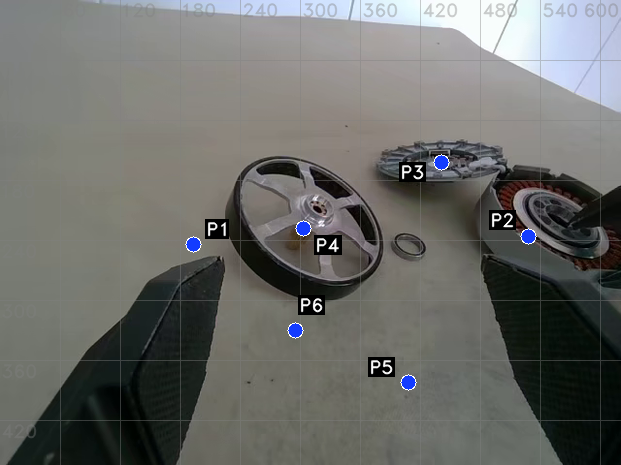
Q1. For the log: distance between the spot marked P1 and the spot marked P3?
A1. Taking depth into account, the spot marked P1 and the spot marked P3 are 189 mm apart.

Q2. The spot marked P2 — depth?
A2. Along the camera's viewing axis, the spot marked P2 is 229 mm out.

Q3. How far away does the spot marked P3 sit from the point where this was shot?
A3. Looking through the camera, the spot marked P3 is about 286 mm away.

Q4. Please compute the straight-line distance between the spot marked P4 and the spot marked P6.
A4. A string stretched from the spot marked P4 to the spot marked P6 would measure 51 mm.

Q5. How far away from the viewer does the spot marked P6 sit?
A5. The spot marked P6 sits 179 mm from the camera.

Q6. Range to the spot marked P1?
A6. The distance between the camera and the spot marked P1 comes out to 209 mm.

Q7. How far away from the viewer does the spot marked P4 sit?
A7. From the viewpoint of this photo, the spot marked P4 is 194 mm away.

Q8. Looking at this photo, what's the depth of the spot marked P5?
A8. Seen from the camera, the spot marked P5 lies at a depth of 169 mm.

